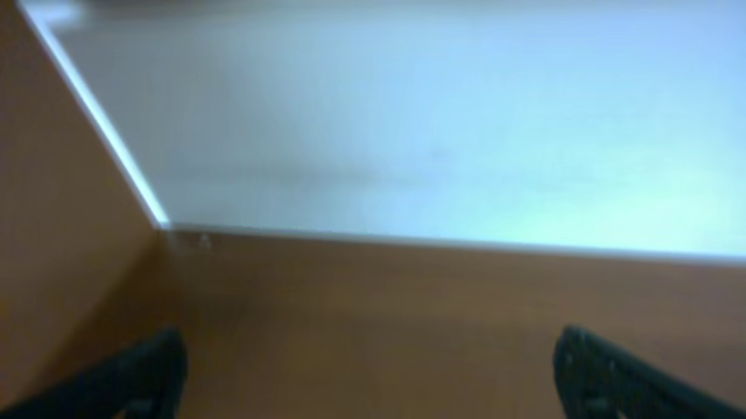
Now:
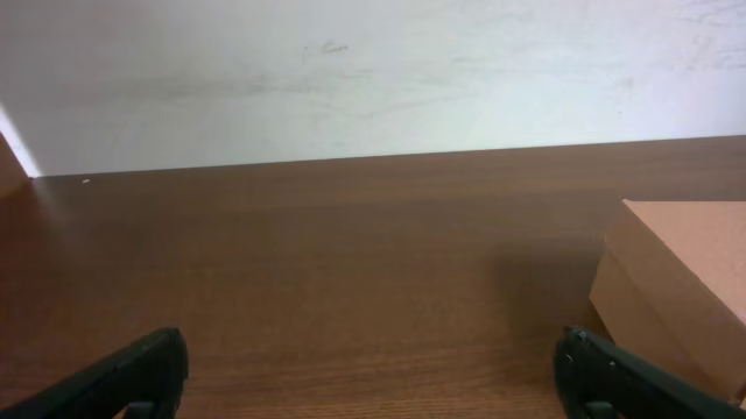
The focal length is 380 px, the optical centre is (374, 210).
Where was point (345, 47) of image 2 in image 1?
[456, 151]
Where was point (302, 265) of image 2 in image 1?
[400, 402]
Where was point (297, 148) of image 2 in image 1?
[396, 227]
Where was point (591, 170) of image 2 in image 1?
[711, 307]
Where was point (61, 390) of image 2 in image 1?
on the gripper
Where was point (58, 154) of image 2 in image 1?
[187, 209]
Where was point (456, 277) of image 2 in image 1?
out of view
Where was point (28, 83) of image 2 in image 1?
[166, 159]
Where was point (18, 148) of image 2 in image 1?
[157, 202]
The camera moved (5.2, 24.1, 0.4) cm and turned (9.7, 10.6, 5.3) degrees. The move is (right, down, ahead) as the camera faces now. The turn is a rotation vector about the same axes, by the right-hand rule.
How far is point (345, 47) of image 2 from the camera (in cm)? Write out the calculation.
In image 1: (456, 151)
Lens distortion: small
Without the rotation = (456, 151) rotated by (-9.7, -10.6, -5.3) degrees = (381, 213)
Disparity in y = 213 - 47 = 166 px
Pixels from centre = 213 - 210 = 3 px
Depth = (focal length * move down - pixels from centre * move ahead) / disparity = (380 * 24.1 - 3 * 0.4) / 166 = (9158 - 1.2) / 166 = 9156.8 / 166 = 55.2 cm
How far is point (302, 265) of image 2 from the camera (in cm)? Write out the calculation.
In image 1: (400, 402)
Lens distortion: small
Without the rotation = (400, 402) rotated by (-9.7, -10.6, -5.3) degrees = (351, 491)
Disparity in y = 491 - 265 = 226 px
Pixels from centre = 491 - 210 = 281 px
Depth = (focal length * move down - pixels from centre * move ahead) / disparity = (380 * 24.1 - 281 * 0.4) / 226 = (9158 - 112.4) / 226 = 9045.6 / 226 = 40.0 cm
